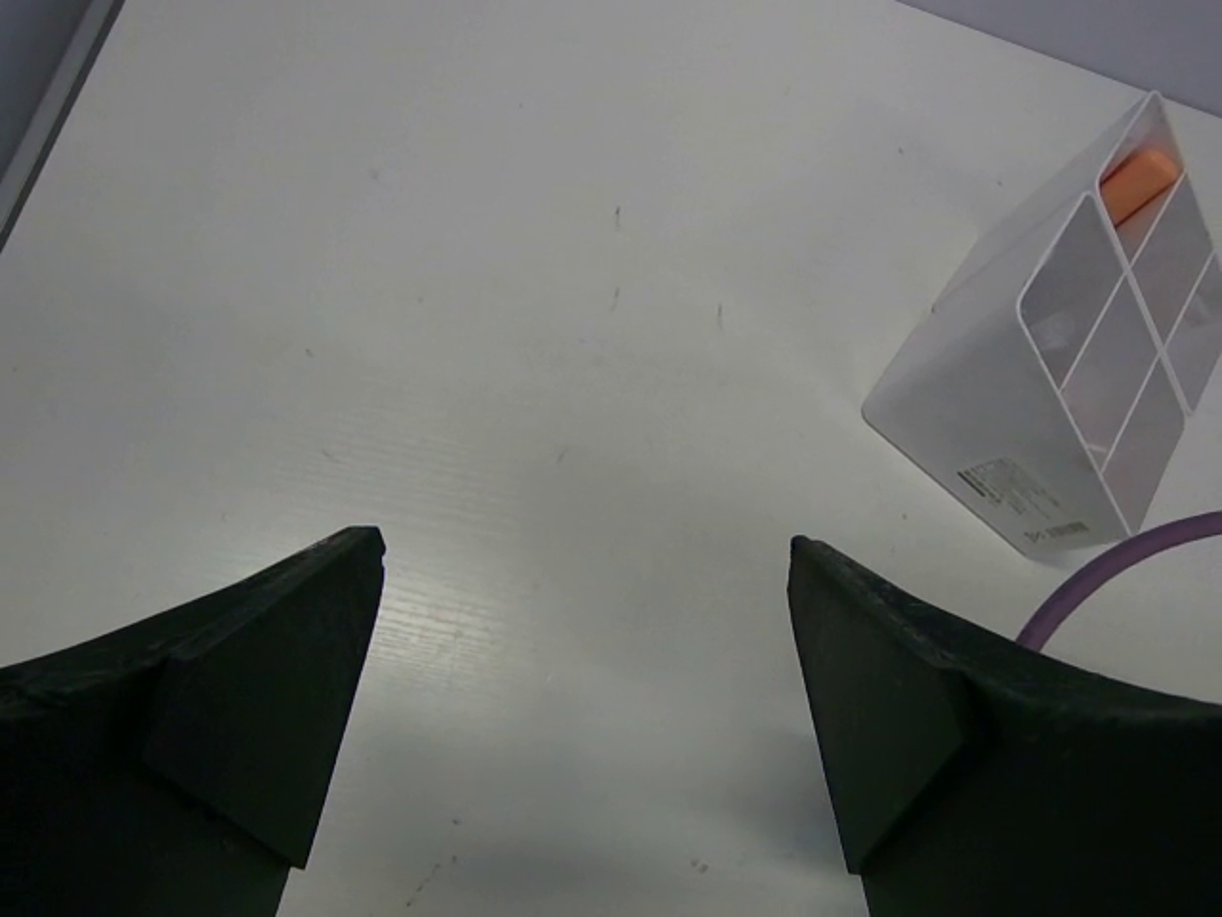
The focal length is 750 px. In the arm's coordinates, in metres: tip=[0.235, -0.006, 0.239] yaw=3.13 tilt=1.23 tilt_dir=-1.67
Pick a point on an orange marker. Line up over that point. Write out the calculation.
Orange marker: at (1148, 172)
Going straight down, the gripper lands at: (481, 653)
Gap right in the picture ≈ 0.340 m
Gap up in the picture ≈ 0.260 m
Picture right, in the arm's axes = (cos(yaw), sin(yaw)) = (cos(3.13), sin(3.13)) = (-1.000, 0.012)
Picture up, in the arm's axes = (-sin(yaw), cos(yaw)) = (-0.012, -1.000)
Move = gap right × picture right + gap up × picture up = 0.340 × (-1.000, 0.012) + 0.260 × (-0.012, -1.000) = (-0.343, -0.256) m
Target = tip + move = (0.235, -0.006) + (-0.343, -0.256) = (-0.108, -0.262) m
Distance to move = √((-0.343)² + (-0.256)²) = 0.428 m
Lined up already (within 0.02 m)? 0.428 ≥ 0.02, so no
